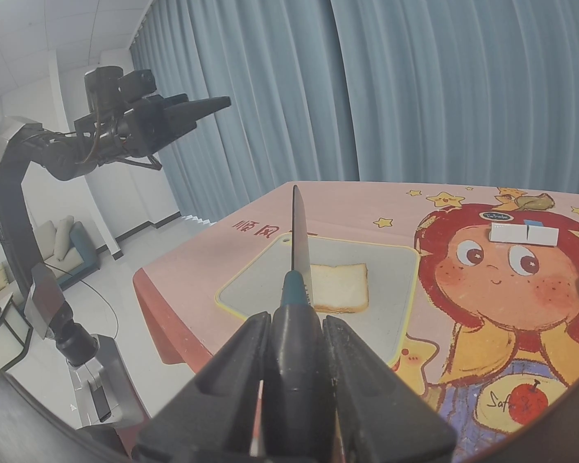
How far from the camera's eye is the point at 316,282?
28.0 cm

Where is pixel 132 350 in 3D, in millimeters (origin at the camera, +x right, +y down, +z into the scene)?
(-1020, 796, 1117)

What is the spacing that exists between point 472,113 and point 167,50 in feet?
8.647

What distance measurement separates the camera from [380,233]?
351mm

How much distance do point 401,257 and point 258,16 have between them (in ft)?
4.870

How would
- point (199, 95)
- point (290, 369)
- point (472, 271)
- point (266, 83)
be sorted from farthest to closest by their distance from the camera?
point (199, 95) → point (266, 83) → point (472, 271) → point (290, 369)

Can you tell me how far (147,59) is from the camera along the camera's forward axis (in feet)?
6.147

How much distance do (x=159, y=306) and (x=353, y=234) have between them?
349 mm

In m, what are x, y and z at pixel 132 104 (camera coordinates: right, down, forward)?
(-0.174, -0.134, 0.177)

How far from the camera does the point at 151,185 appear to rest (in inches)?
115.88

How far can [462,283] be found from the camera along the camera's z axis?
0.692 ft

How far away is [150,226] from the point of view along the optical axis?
10.627 feet

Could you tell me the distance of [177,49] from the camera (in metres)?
1.464

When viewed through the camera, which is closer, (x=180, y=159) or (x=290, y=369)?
(x=290, y=369)

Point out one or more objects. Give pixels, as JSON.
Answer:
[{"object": "sofa", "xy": [66, 246]}]

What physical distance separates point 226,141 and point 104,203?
248.2cm

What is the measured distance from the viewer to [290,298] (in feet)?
0.284

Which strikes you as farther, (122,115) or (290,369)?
(122,115)
